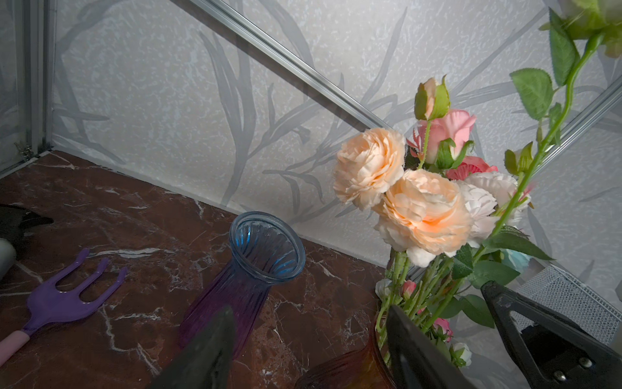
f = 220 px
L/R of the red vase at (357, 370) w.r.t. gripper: Right
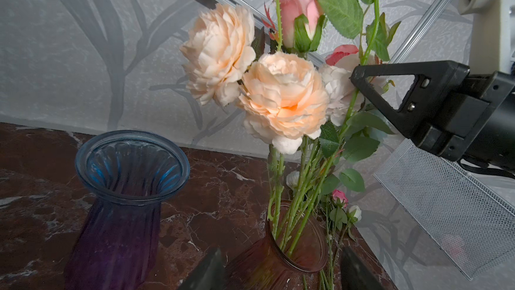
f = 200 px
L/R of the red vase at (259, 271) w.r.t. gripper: Left
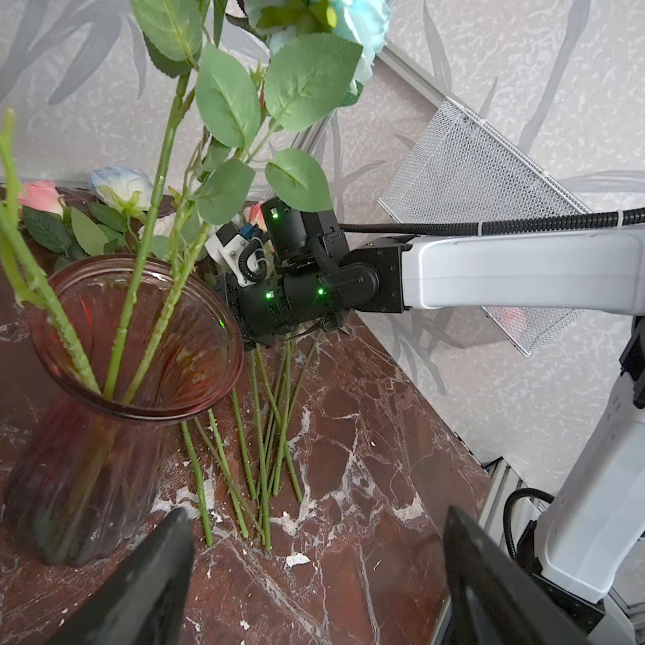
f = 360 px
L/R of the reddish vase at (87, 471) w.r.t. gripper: Left
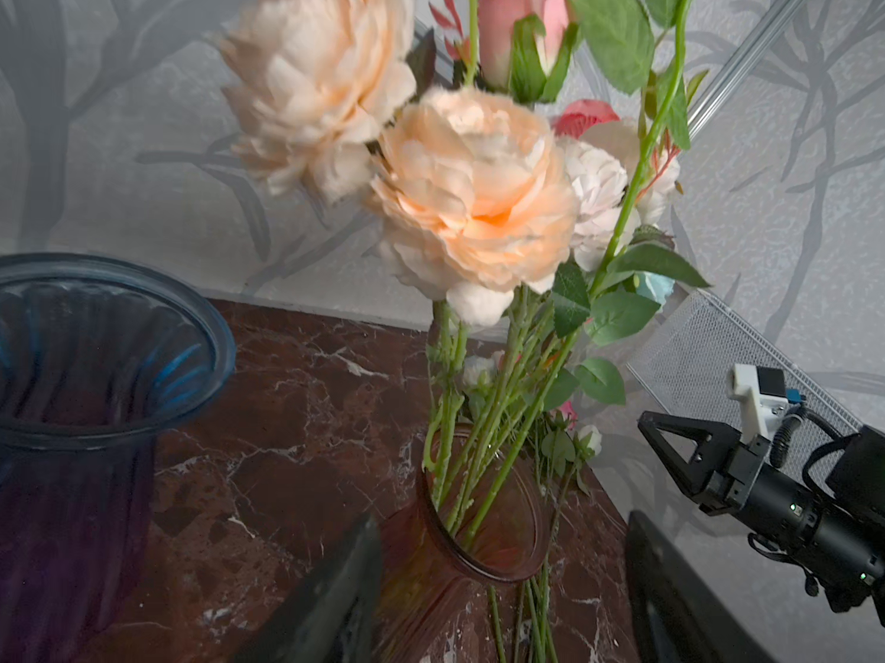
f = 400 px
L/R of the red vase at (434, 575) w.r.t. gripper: Left
